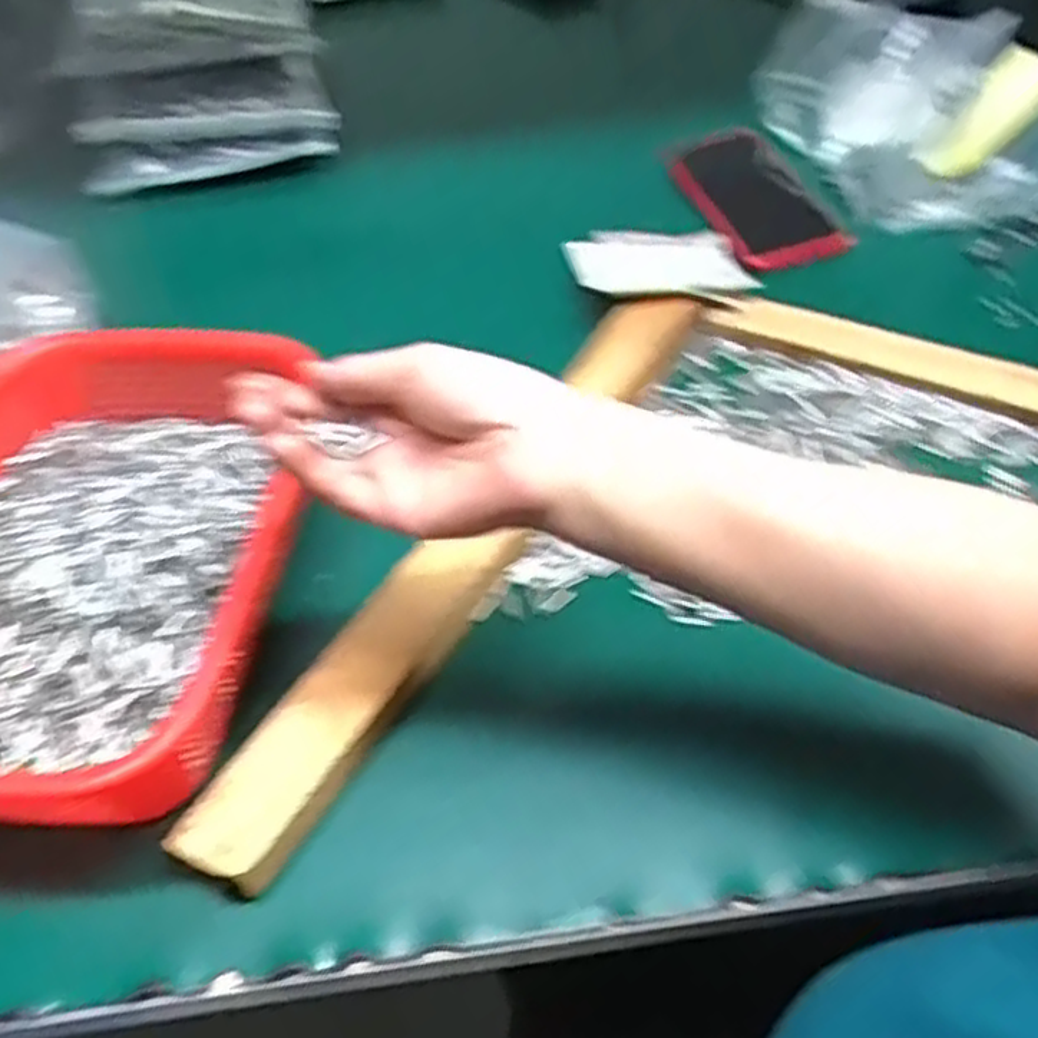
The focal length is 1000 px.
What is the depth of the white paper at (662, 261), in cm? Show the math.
Endpoints: (571, 272), (748, 272)
Physical size: about 12.2 cm
Size in pixels = 748 - 571 = 177 px
Distance from the camera = focal length * physical size / size in pixels = 1000 * 12.2 / 177 = 68.9 cm
